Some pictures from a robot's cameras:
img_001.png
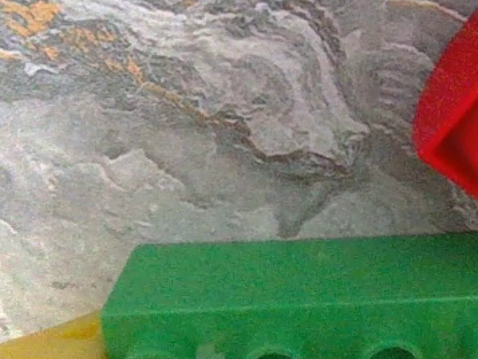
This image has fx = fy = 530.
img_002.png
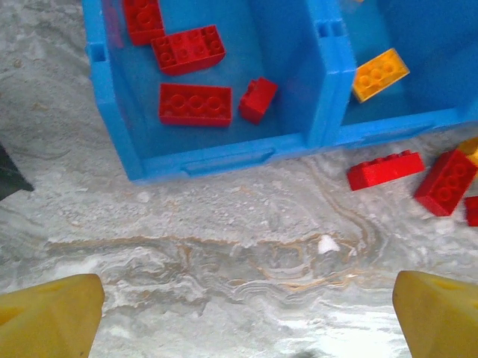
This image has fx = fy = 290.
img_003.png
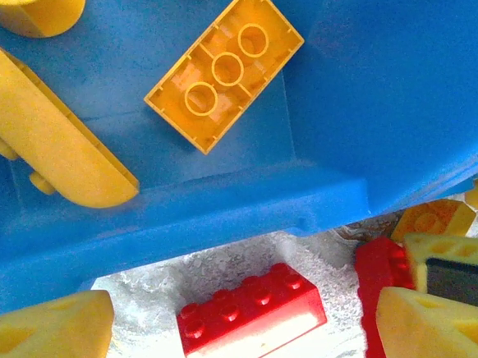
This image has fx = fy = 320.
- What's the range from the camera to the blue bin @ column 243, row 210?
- 10.4cm
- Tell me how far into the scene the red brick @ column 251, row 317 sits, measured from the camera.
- 13.7cm
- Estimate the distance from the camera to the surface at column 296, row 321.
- 14.1cm
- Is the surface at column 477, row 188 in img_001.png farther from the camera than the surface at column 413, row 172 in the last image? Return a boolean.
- false
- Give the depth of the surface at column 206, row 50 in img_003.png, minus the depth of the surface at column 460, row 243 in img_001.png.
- 3.8cm
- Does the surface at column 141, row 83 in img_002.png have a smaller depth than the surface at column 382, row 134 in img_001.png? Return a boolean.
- false
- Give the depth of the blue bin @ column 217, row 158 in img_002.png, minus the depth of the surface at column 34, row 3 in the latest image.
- 12.5cm
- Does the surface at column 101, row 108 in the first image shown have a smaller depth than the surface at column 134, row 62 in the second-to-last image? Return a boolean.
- true
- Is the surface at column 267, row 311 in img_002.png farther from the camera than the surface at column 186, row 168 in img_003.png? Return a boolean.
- true
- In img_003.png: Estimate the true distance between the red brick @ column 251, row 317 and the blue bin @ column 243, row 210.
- 5.9cm
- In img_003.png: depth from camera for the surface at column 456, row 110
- 8.4cm
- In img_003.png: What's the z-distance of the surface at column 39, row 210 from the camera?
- 13.0cm
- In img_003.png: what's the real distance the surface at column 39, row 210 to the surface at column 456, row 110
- 14.9cm
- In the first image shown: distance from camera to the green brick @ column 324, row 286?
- 7.9cm
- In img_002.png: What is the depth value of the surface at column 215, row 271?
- 26.5cm
